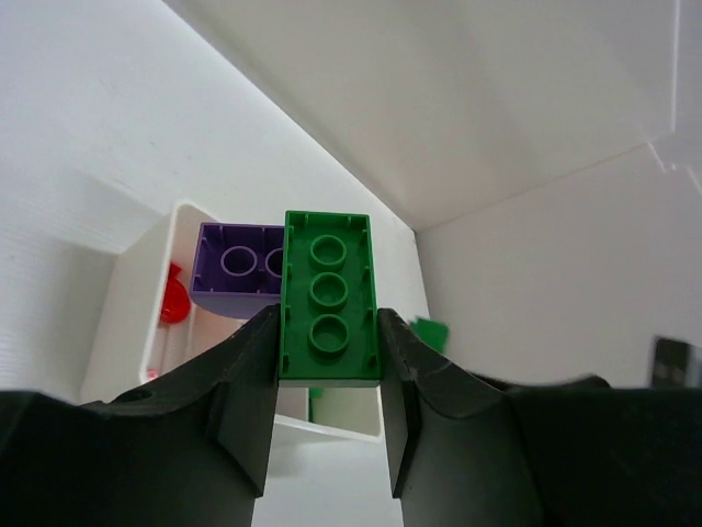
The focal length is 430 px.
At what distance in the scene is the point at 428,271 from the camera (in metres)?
1.020

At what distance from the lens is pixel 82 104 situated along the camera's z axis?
358mm

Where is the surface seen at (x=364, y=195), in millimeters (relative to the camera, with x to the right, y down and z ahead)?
(21, -140, 820)

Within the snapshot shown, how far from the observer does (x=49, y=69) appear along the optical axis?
343 mm

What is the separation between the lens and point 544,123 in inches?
29.73

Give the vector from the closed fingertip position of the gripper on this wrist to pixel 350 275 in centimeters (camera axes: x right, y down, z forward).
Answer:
(0.5, -1.4, 0.2)

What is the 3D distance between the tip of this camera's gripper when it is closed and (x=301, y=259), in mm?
23

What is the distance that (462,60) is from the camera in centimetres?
62.5

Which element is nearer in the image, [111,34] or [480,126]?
[111,34]

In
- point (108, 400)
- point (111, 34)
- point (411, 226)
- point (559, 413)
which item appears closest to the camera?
point (559, 413)

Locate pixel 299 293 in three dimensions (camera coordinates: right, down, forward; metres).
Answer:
(-0.018, 0.008, 0.144)

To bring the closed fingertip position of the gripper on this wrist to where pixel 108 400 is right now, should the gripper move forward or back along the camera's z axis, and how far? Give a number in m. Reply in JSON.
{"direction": "forward", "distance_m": 0.106}

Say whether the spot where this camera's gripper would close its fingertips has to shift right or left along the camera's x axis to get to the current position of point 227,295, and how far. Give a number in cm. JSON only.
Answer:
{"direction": "left", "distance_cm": 4.0}

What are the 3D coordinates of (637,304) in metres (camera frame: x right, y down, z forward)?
(0.507, 0.062, 0.758)

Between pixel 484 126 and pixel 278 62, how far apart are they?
0.371 m

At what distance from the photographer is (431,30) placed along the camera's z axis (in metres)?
0.578

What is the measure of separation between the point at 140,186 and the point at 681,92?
0.835 metres

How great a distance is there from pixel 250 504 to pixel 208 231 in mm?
102

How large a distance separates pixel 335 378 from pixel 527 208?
35.66 inches

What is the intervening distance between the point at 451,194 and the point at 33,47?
0.759m

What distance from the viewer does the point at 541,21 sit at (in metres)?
0.577

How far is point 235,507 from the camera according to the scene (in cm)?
8.4

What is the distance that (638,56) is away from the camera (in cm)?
64.2

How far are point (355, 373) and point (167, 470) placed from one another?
0.078 metres

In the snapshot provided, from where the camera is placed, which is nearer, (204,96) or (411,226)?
(204,96)

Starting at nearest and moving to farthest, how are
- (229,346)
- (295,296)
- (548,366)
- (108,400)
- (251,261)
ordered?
(229,346)
(295,296)
(251,261)
(108,400)
(548,366)

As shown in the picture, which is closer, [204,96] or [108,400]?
[108,400]
